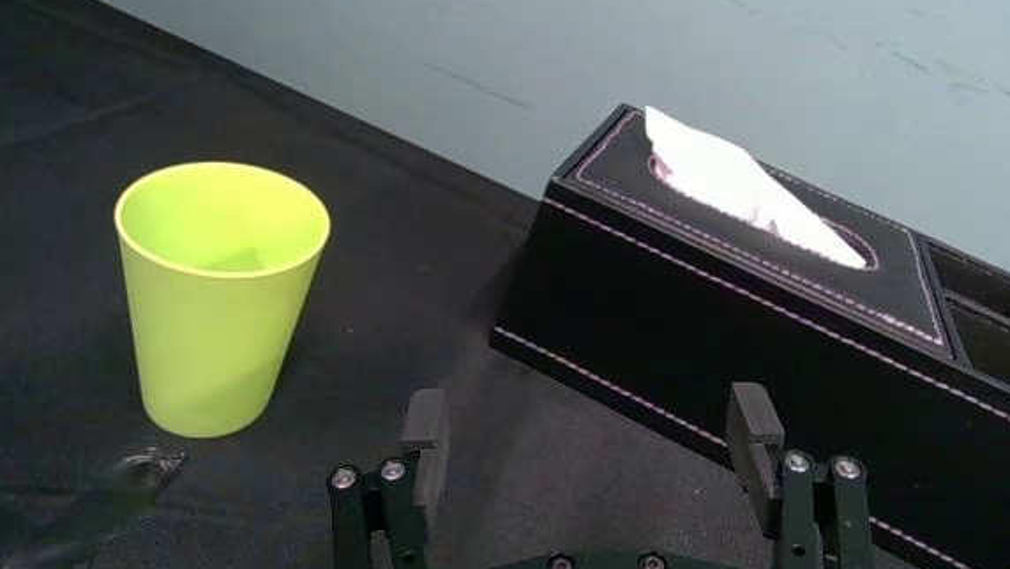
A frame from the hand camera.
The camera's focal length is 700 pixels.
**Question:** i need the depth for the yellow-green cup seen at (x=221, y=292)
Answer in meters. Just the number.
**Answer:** 0.204

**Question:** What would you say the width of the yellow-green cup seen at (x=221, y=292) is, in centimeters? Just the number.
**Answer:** 5.6

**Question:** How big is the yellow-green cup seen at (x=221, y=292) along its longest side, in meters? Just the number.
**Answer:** 0.096

